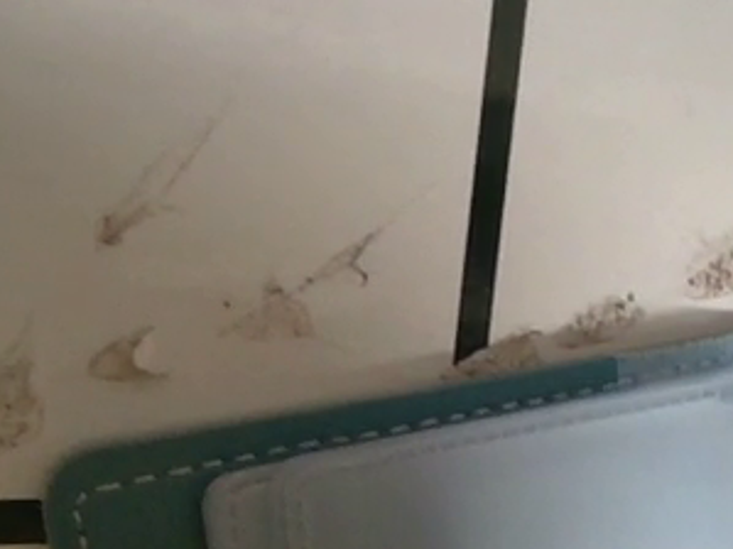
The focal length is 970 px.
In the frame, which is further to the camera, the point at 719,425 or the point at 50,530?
the point at 719,425

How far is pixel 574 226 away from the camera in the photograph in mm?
102

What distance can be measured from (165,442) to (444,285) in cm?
3.1

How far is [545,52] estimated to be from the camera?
10.0 centimetres

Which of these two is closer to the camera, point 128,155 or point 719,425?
point 128,155

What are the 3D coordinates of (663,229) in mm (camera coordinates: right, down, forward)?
(33, -5, 107)

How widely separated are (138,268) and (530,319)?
0.132 feet

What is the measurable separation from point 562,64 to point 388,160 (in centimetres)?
2.2

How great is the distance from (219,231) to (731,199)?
0.06 m

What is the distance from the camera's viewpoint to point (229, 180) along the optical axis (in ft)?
0.29

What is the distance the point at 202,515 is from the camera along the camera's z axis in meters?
0.09

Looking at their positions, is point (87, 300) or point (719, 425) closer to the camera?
point (87, 300)

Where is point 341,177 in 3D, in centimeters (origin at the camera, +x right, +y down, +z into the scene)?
(-0.2, -0.9, 9.2)

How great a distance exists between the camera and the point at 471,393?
0.10 metres

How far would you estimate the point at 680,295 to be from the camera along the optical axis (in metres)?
0.11

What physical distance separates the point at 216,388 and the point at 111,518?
0.01 metres

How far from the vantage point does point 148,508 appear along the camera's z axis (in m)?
0.09

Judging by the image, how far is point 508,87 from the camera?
0.10 metres

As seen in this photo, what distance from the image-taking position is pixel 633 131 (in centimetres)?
10.5

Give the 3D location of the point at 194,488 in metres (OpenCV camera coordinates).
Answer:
(-0.016, 0.019, 0.088)

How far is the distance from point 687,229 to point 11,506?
0.247 ft
